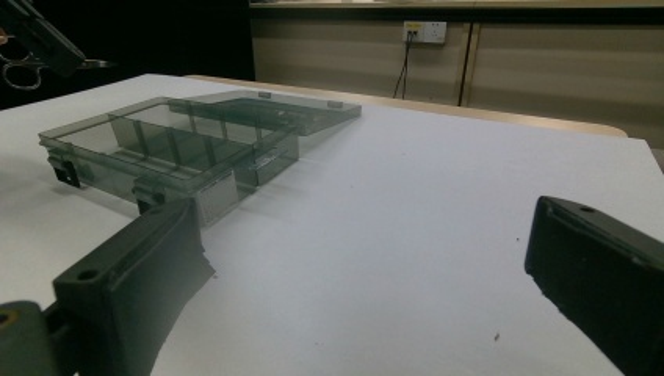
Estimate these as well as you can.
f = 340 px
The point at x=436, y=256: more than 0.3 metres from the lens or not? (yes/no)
no
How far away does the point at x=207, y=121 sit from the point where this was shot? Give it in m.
Approximately 0.368 metres.
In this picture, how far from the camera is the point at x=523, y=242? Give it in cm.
That's 21.2 centimetres.
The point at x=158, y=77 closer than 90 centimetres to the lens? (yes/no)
yes
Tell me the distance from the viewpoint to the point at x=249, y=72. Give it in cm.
The point at x=249, y=72 sits about 173.7 centimetres away.
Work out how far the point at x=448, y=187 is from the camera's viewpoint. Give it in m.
I'd say 0.271 metres.
